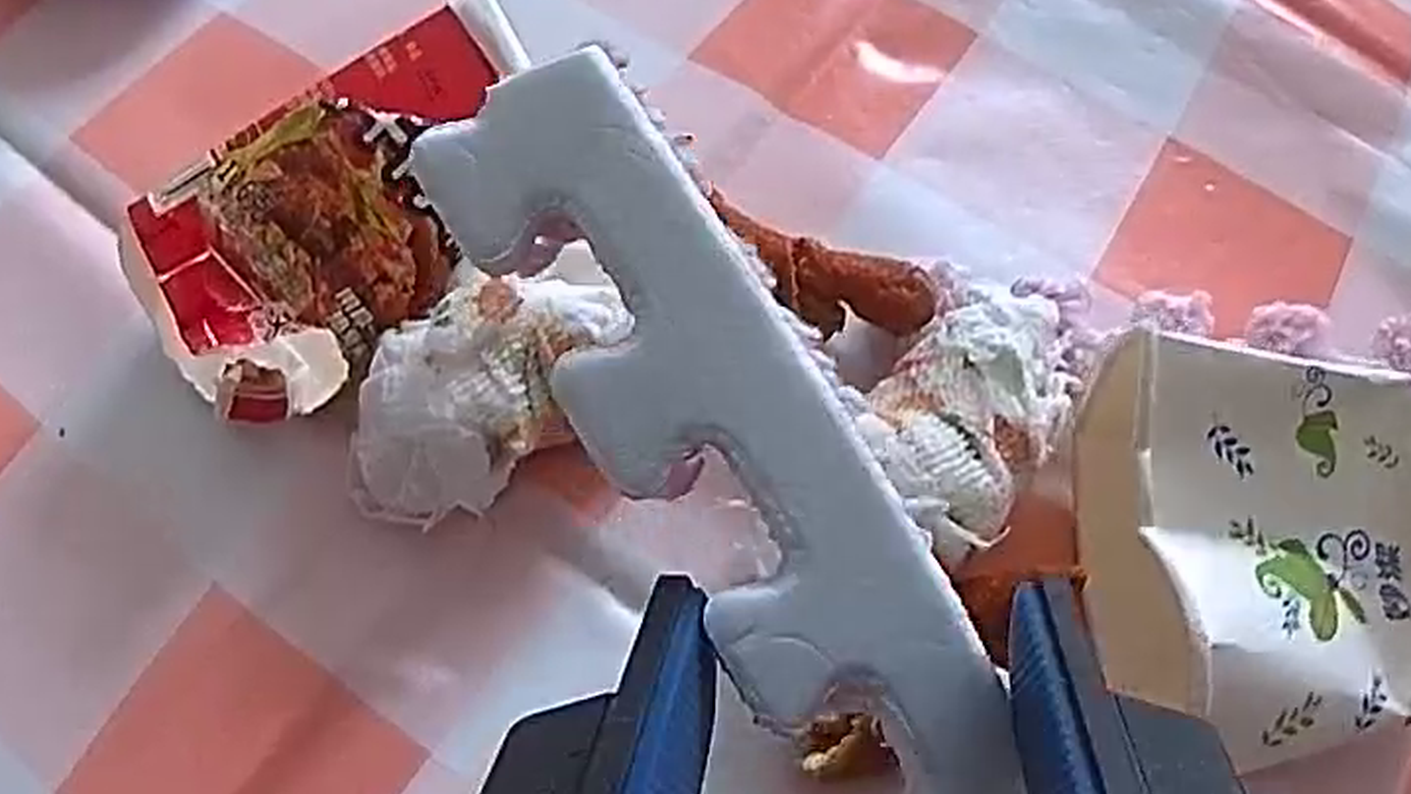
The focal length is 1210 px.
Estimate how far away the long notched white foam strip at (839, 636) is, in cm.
11.7
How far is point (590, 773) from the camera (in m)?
0.087
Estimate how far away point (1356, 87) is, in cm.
32.2
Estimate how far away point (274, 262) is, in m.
0.204
